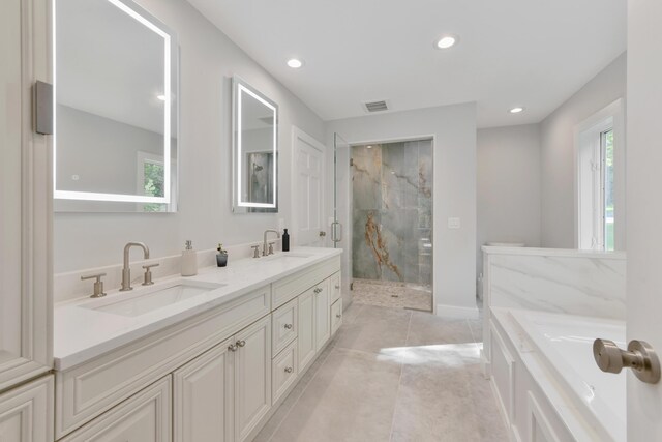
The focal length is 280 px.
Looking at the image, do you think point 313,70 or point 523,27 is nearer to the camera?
point 523,27

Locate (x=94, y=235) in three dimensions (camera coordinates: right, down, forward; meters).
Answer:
(-1.04, 0.06, 1.23)

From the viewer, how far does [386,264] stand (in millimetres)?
4781

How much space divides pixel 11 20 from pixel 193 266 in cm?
120

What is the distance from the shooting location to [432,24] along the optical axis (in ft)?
6.30

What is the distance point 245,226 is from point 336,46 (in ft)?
5.13

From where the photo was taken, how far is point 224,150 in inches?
78.4

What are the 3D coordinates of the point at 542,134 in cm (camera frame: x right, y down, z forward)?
(292, -120, 387)

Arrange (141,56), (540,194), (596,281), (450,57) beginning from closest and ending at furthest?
(141,56) < (596,281) < (450,57) < (540,194)

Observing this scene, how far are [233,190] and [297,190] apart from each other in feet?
3.25

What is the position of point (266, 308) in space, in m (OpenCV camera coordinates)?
(-0.34, 0.47, 1.49)

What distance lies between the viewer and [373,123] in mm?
3660

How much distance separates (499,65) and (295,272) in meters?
2.48

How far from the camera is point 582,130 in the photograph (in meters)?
2.85

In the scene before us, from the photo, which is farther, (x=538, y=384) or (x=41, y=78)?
(x=538, y=384)

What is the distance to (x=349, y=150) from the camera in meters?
3.92

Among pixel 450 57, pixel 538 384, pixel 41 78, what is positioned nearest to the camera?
pixel 41 78

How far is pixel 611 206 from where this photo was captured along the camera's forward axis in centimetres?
276

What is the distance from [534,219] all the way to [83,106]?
488cm

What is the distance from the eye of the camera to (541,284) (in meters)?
1.86

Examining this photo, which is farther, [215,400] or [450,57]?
[450,57]

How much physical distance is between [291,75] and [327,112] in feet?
3.25

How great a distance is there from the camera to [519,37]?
81.0 inches
